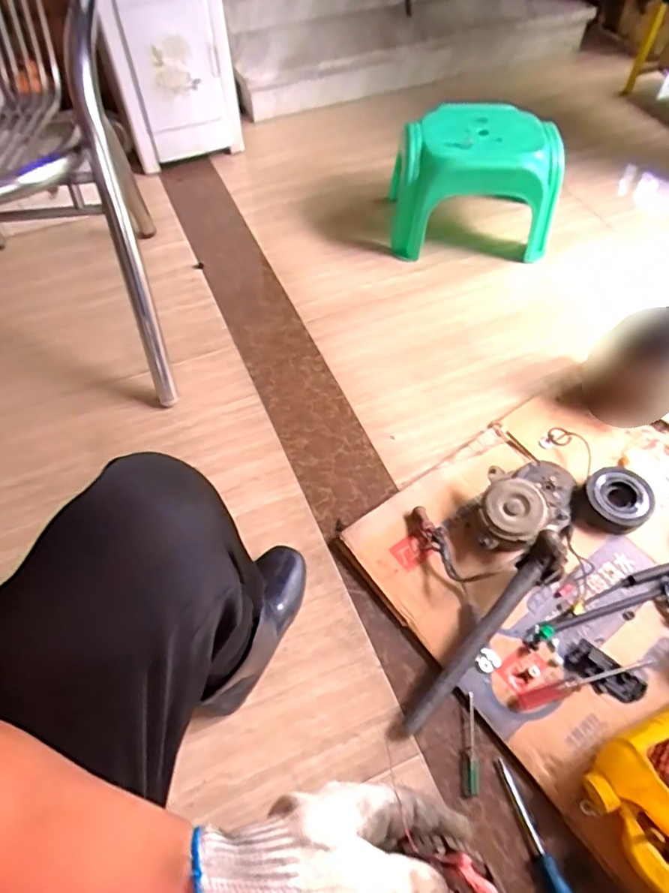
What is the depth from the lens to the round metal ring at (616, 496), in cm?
89.0
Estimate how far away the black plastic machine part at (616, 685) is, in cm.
74.6
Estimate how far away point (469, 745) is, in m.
0.714
